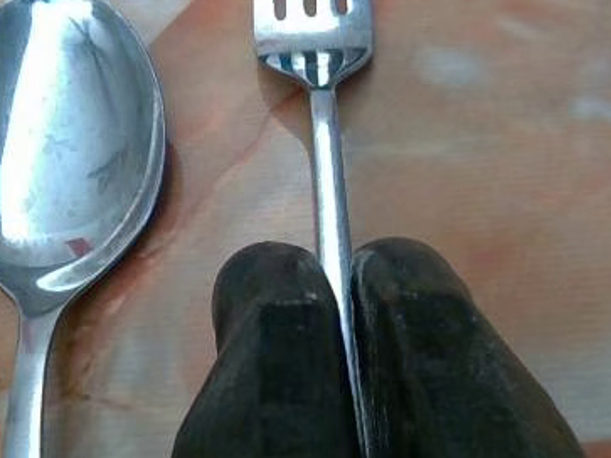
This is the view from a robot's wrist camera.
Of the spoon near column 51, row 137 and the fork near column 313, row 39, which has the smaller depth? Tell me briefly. That's the spoon.
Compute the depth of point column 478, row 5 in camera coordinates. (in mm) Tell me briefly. Looks like 143 millimetres.
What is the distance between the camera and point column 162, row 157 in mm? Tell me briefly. About 112 millimetres.
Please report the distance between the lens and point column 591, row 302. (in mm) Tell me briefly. 107 millimetres, roughly.
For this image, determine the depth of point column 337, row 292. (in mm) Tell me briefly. The camera is 112 millimetres from point column 337, row 292.
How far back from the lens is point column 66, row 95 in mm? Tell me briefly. Approximately 112 millimetres.
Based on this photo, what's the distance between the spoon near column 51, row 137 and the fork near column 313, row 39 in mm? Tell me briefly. Estimated: 56 millimetres.
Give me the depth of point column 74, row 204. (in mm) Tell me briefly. About 107 millimetres.
